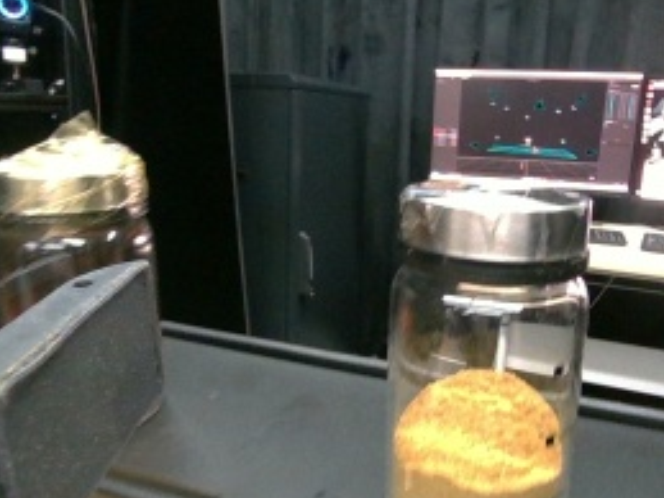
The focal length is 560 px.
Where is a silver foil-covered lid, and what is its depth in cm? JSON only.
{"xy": [514, 222], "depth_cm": 13.7}
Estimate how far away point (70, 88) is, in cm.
133.9
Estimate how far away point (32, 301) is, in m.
0.195
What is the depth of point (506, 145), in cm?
187.6
